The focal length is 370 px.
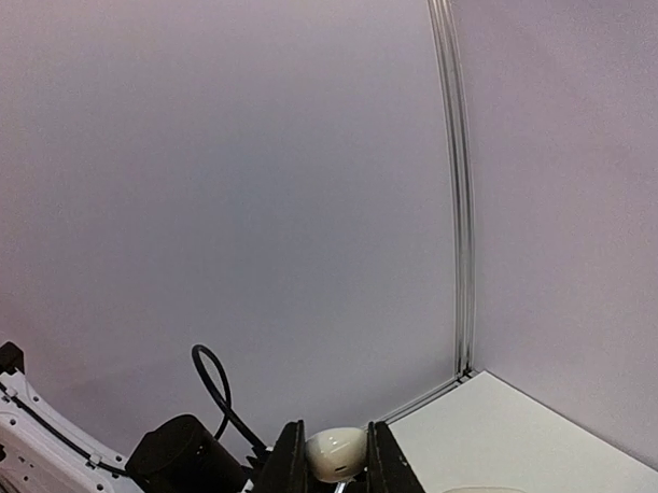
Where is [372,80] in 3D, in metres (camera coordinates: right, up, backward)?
(0.073, 0.283, -0.581)

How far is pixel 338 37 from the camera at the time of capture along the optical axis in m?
0.536

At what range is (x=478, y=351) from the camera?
2.565 ft

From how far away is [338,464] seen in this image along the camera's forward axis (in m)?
0.081

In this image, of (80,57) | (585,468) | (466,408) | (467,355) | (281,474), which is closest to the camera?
(281,474)

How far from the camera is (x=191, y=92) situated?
460mm

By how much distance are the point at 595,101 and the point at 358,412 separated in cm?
72.0

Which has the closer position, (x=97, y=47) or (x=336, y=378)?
(x=97, y=47)

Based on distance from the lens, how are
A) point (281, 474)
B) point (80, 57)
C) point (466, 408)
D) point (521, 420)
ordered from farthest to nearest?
point (466, 408), point (521, 420), point (80, 57), point (281, 474)

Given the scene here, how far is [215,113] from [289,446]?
1.617 feet

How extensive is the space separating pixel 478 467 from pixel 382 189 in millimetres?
522

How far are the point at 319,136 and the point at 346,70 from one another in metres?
0.123

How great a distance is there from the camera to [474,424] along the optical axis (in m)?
0.622

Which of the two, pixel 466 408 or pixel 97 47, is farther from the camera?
pixel 466 408

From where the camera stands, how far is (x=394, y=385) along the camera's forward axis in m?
0.750

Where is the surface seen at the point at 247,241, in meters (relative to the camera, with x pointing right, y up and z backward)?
(-0.123, 0.007, -0.546)

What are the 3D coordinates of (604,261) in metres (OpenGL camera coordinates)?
(0.428, -0.022, -0.459)

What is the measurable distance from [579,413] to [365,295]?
0.485 m

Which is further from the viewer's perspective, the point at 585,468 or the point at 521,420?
the point at 521,420

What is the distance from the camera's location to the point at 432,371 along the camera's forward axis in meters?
0.797

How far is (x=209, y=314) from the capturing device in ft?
1.775

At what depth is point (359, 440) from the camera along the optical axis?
8.5cm

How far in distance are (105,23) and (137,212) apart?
279mm
